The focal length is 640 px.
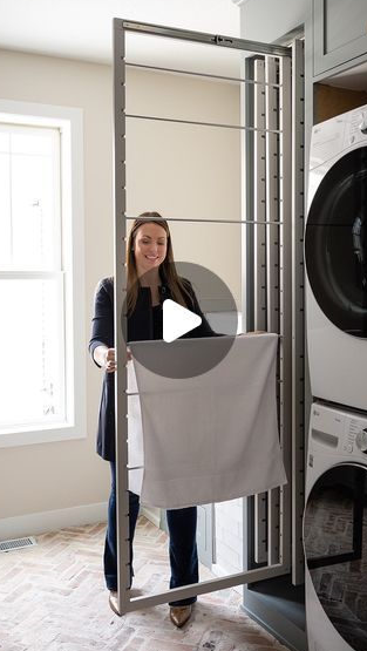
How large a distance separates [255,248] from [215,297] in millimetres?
258

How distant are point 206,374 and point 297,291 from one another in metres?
0.47

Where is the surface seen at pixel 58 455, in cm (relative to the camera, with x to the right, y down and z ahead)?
(-69, 71, 351)

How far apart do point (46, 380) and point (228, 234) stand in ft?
4.50

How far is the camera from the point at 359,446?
1.86 m

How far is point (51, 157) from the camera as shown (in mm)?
3507

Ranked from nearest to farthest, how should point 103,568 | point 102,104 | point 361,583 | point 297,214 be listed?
point 361,583 → point 297,214 → point 103,568 → point 102,104

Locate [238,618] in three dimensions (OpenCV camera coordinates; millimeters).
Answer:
(220, 1170, 2568)

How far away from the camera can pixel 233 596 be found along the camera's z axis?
2757mm

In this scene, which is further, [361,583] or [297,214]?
[297,214]

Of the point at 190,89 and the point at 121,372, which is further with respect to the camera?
the point at 190,89

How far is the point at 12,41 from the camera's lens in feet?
10.2

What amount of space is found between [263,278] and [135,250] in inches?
19.8

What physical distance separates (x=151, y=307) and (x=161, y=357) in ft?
1.22

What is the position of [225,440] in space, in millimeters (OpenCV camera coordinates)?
(144, 393, 2196)

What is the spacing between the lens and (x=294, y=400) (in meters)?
2.33

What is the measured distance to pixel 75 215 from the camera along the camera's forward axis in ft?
11.3

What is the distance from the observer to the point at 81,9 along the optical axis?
108 inches

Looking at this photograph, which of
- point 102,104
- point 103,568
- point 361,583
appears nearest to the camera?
point 361,583

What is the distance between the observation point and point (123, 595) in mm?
2086

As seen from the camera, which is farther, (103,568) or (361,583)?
(103,568)

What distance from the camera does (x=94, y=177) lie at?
348cm

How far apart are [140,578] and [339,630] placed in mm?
1209
